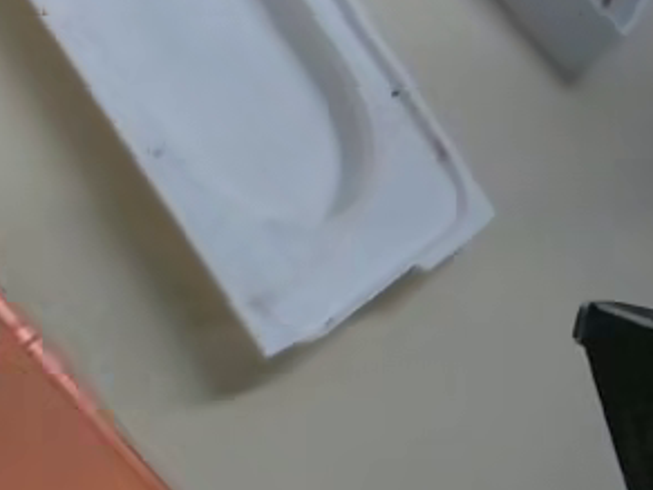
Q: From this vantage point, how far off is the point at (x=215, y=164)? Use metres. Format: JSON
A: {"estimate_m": 0.188}
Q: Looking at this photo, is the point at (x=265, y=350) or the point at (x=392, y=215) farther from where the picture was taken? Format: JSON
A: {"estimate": "point at (x=392, y=215)"}
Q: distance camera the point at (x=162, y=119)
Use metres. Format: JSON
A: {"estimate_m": 0.183}
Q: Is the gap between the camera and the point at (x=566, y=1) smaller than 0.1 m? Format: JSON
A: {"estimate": false}
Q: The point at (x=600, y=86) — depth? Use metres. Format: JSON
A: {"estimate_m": 0.304}
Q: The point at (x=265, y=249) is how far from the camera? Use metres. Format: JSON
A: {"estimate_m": 0.186}
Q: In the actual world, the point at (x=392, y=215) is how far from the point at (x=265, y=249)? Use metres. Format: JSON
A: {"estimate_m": 0.042}
